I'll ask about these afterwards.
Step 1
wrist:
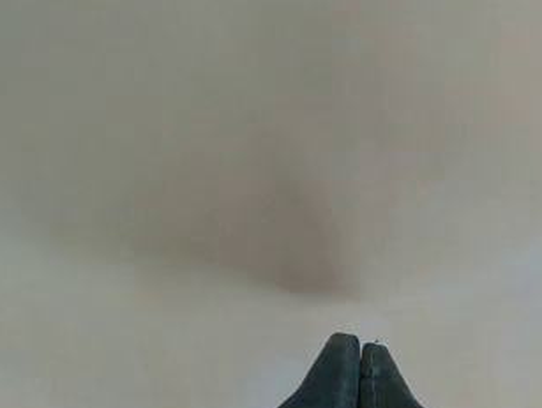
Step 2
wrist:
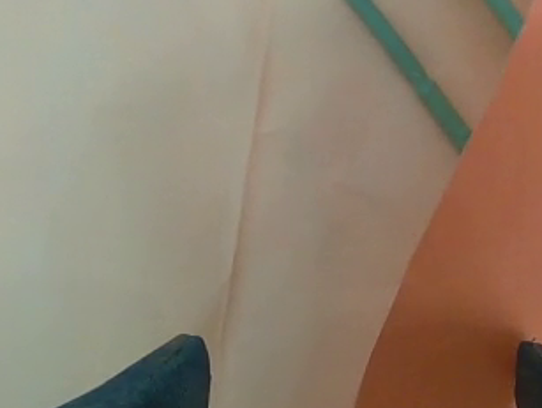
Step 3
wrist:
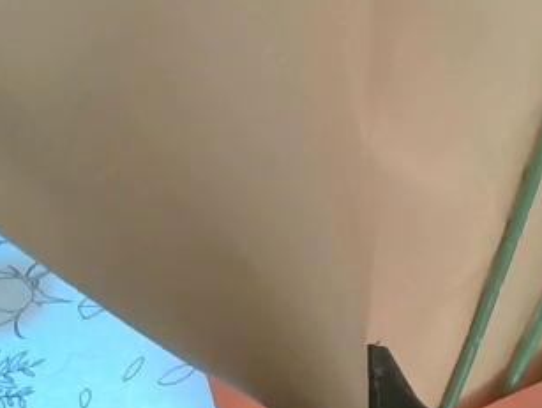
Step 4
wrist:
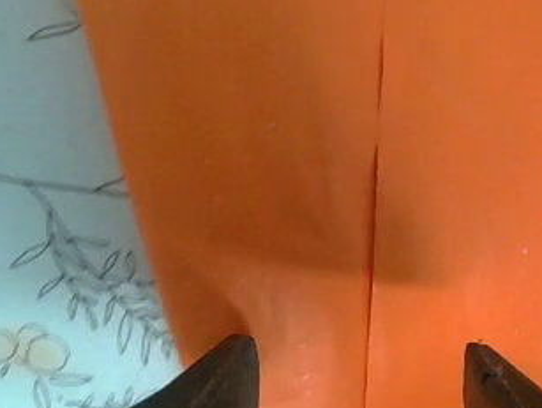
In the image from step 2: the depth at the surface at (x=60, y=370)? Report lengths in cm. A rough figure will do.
~18 cm
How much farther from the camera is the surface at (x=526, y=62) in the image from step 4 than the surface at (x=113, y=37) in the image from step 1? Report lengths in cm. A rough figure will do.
2 cm
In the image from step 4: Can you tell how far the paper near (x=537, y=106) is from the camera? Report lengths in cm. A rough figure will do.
~17 cm
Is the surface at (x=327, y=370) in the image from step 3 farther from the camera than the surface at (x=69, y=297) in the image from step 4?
no
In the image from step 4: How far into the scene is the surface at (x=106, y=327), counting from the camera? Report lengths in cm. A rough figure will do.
~16 cm
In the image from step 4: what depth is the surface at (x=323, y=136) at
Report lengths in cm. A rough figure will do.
~16 cm
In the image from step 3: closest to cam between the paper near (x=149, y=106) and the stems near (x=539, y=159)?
the paper
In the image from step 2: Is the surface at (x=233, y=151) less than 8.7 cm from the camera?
no
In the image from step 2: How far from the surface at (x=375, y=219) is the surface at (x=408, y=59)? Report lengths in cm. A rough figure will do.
~4 cm
